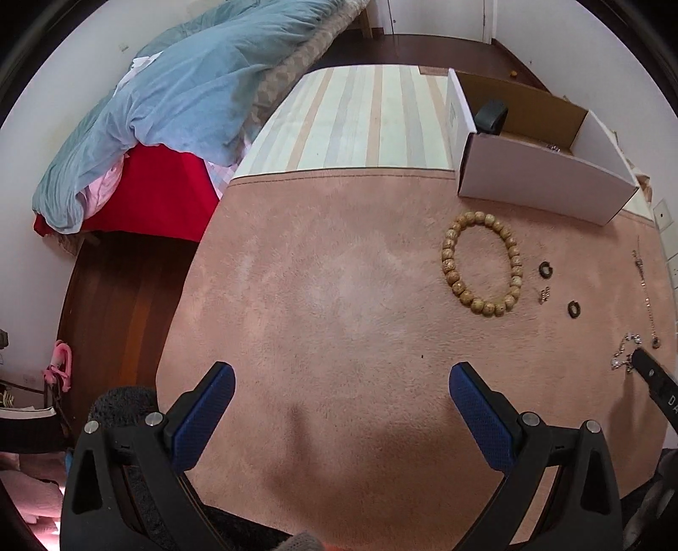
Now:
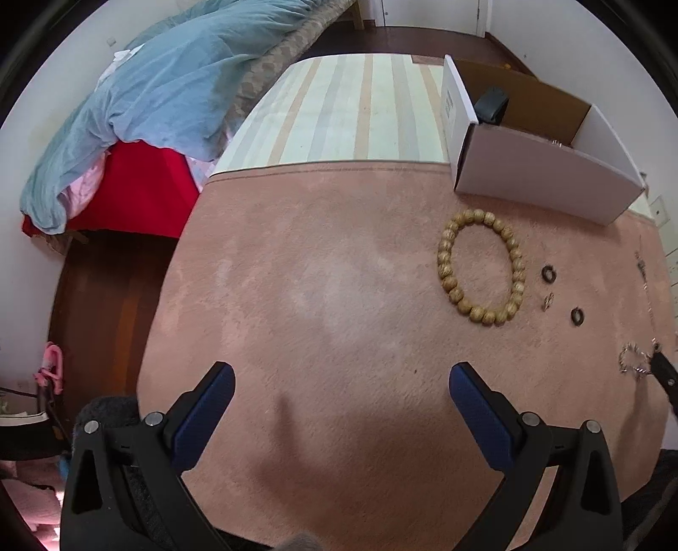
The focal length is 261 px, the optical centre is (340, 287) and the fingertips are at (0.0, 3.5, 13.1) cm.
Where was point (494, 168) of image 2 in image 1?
[493, 173]
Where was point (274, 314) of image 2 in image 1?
[293, 305]
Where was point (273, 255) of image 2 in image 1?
[292, 253]
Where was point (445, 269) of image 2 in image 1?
[448, 265]
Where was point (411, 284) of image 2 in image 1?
[417, 278]
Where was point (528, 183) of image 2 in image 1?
[525, 187]
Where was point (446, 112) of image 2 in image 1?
[450, 122]
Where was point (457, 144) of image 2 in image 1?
[459, 152]
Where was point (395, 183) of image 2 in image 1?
[403, 188]
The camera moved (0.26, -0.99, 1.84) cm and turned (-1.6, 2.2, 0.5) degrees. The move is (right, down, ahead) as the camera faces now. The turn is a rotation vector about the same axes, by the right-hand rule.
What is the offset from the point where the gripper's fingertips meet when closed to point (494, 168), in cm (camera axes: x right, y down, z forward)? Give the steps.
In image 1: (493, 173)
Lens distortion: noticeable, but triangulation still works here
Without the rotation = (493, 173) rotated by (1.6, -2.2, -0.5) degrees = (481, 165)
Parallax in x = 481 − 494 = -13 px
Pixels from centre = 481 − 340 = 141 px
Depth = (focal length × move right − pixels from centre × move ahead) / parallax = (261 × 0.26 − 141 × 1.84) / (-13) = (67.86 − 259.44) / (-13) = -191.58 / (-13) = 14.7 cm
Right of the camera ≈ 10.9 cm
Down from the camera ≈ -8.5 cm
From the fingertips = (right, down, depth) − fingertips = (10.9, -8.5, 14.7) − (0.0, 3.5, 13.1) = (10.9, -12.0, 1.6) cm
Between the fingers? no
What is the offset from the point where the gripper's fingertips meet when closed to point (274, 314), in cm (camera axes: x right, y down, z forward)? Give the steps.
In image 1: (293, 305)
Lens distortion: small
Without the rotation = (293, 305) rotated by (1.6, -2.2, -0.5) degrees = (283, 298)
Parallax in y = 298 − 314 = -16 px
Pixels from centre = 298 − 287 = 11 px
Depth = (focal length × move down − pixels from centre × move ahead) / parallax = (261 × (-0.99) − 11 × 1.84) / (-16) = (-258.39 − 20.24) / (-16) = -278.63 / (-16) = 17.4 cm
Right of the camera = (x − centre x) × depth / focal length = (274 − 340) × 17.4 / 261 = -4.4 cm
Down from the camera = (y − centre y) × depth / focal length = (314 − 287) × 17.4 / 261 = 1.8 cm
From the fingertips = (right, down, depth) − fingertips = (-4.4, 1.8, 17.4) − (0.0, 3.5, 13.1) = (-4.4, -1.7, 4.3) cm
Between the fingers? no
